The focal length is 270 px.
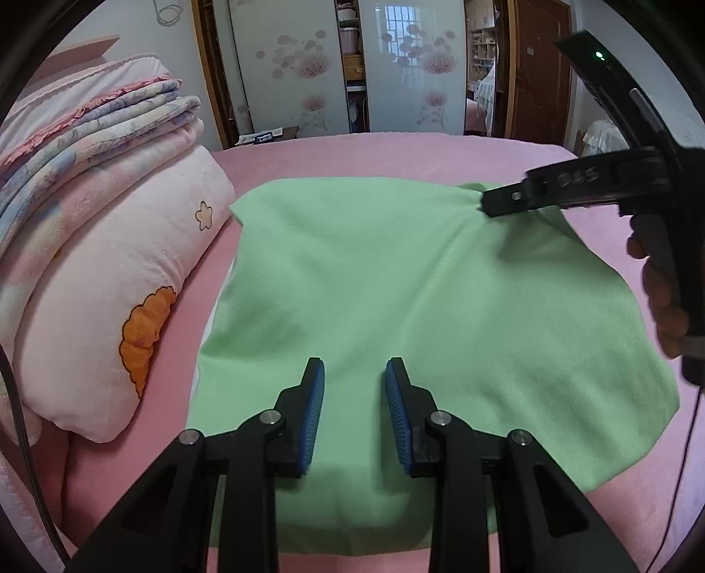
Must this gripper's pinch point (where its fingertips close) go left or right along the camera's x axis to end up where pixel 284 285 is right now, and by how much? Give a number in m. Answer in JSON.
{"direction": "left", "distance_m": 0.038}

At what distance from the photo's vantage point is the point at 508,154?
0.867 meters

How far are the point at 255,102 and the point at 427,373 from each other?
6.623ft

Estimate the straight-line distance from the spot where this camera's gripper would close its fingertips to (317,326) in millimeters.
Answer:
29

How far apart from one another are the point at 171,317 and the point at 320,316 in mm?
429

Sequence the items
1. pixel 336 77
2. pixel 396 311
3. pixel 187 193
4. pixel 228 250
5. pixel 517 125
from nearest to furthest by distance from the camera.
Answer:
1. pixel 396 311
2. pixel 187 193
3. pixel 228 250
4. pixel 336 77
5. pixel 517 125

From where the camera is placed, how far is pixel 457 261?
162mm

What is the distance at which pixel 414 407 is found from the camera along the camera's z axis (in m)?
0.081

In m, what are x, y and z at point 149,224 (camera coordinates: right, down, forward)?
(-0.318, -0.118, 0.329)

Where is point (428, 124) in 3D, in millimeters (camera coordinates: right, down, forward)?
(531, -1201, 1527)

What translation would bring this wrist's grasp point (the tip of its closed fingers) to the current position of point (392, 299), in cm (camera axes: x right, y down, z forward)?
(2.3, -3.4, 1.9)

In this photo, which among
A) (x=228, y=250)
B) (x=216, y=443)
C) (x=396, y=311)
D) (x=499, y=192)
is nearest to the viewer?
(x=216, y=443)

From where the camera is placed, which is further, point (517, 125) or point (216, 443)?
point (517, 125)

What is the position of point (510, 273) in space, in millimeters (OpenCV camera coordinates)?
(101, -17, 151)

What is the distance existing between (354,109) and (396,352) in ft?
6.323

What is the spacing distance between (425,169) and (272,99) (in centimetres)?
137.5

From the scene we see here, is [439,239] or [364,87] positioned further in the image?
[364,87]

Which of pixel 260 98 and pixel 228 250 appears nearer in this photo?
pixel 228 250

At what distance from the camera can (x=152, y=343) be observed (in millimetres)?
362

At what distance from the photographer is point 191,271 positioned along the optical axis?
0.518 meters

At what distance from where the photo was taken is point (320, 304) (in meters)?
0.149

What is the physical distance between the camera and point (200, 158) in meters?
0.459

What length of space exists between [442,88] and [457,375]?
194.3 centimetres

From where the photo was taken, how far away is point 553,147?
0.962m

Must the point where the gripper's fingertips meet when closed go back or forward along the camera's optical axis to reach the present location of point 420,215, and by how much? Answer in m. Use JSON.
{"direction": "forward", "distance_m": 0.051}

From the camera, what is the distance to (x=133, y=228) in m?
0.300

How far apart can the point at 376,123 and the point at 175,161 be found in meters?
1.579
